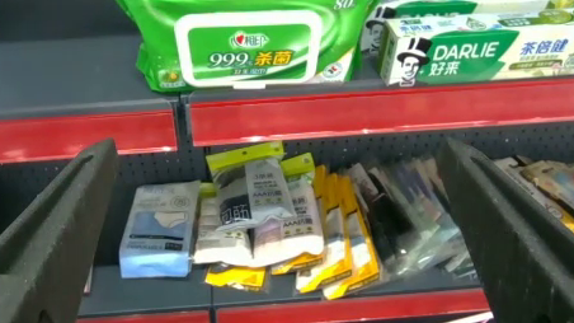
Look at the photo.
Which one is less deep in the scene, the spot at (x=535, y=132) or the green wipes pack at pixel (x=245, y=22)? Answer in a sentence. Comparing how far the spot at (x=535, y=132) and the green wipes pack at pixel (x=245, y=22) are from the camera, the nearer is the green wipes pack at pixel (x=245, y=22).
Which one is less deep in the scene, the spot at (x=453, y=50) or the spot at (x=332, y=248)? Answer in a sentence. Comparing how far the spot at (x=453, y=50) and the spot at (x=332, y=248) are from the camera, the nearer is the spot at (x=453, y=50).
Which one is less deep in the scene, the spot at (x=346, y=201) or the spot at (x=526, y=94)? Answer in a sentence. Comparing how far the spot at (x=346, y=201) and the spot at (x=526, y=94) are from the camera, the nearer is the spot at (x=526, y=94).
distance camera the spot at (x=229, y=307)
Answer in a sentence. From the look of it, the spot at (x=229, y=307) is 27.1 inches from the camera.
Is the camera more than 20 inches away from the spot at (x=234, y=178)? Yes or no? Yes
